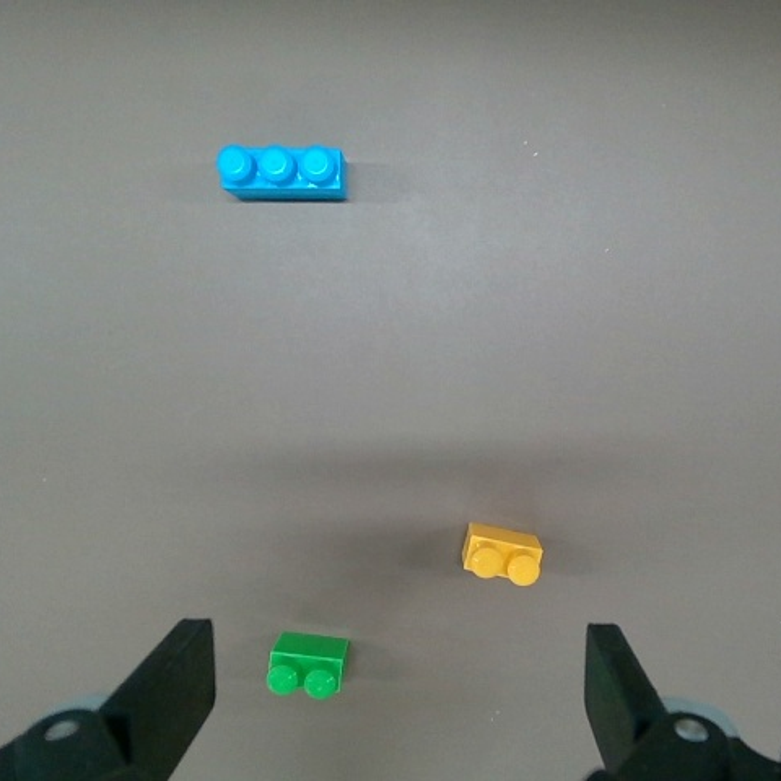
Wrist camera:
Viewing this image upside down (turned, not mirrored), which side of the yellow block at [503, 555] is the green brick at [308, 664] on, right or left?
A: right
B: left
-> A
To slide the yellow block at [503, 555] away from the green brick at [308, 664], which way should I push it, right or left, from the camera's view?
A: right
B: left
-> A
